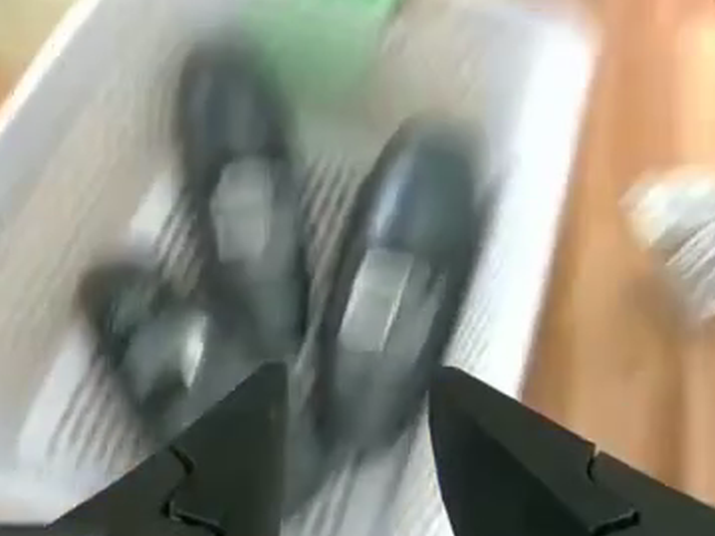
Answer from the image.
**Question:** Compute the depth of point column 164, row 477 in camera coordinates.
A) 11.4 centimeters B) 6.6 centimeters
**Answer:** B

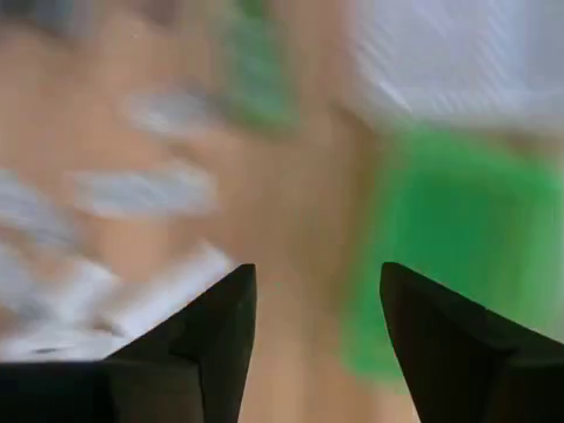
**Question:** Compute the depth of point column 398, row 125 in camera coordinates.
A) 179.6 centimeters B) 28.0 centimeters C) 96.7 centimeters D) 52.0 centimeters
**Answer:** B

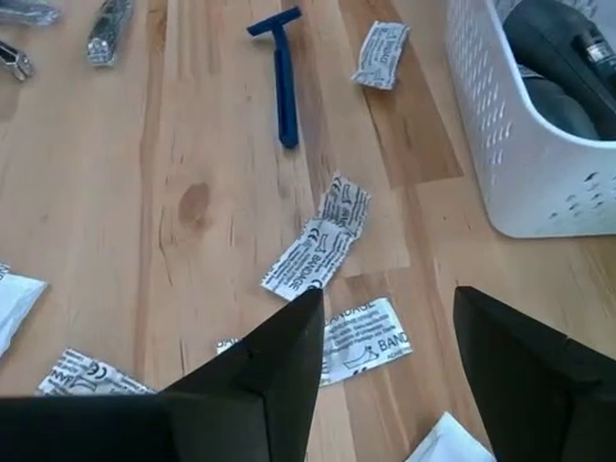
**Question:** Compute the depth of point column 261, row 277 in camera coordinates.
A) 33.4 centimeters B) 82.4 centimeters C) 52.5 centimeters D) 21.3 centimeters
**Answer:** D

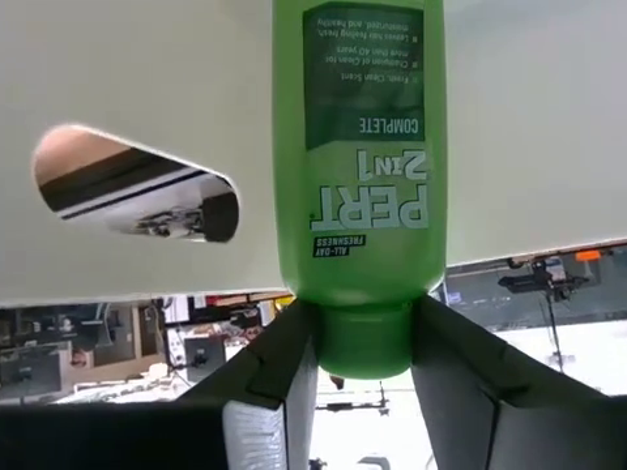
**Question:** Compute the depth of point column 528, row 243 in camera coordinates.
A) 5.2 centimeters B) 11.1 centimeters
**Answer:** B

